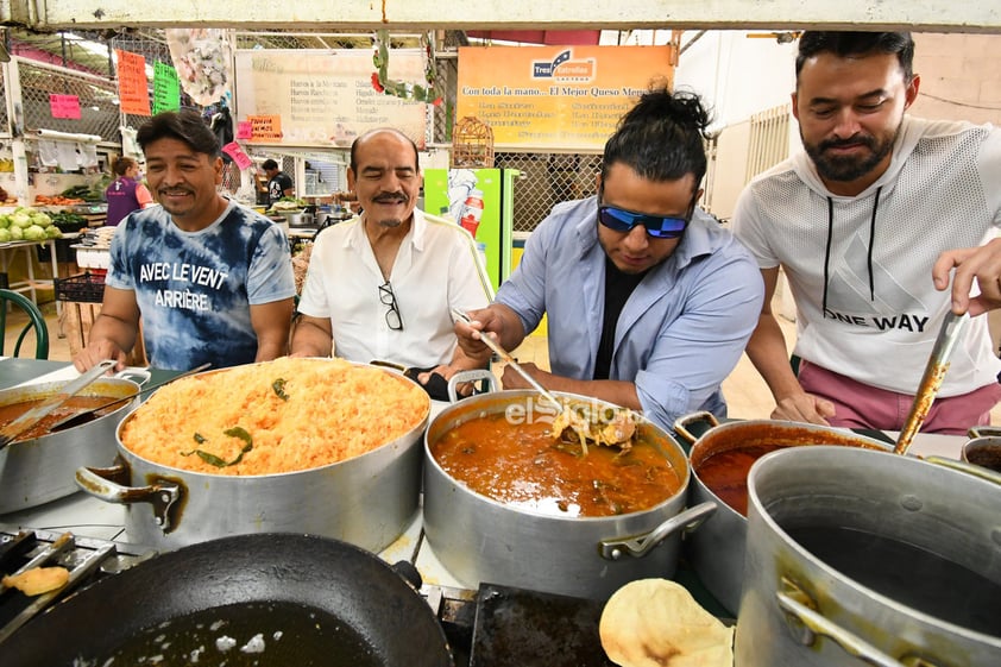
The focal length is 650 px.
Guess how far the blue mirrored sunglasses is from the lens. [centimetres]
Depth: 113.9 cm.
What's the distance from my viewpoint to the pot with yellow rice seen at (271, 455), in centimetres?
Somewhere near 81.2 cm.
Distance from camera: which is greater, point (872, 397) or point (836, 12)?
I'd go with point (872, 397).
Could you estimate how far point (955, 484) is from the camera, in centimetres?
That's 54.4 cm.
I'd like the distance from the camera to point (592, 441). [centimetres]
100.0 cm.
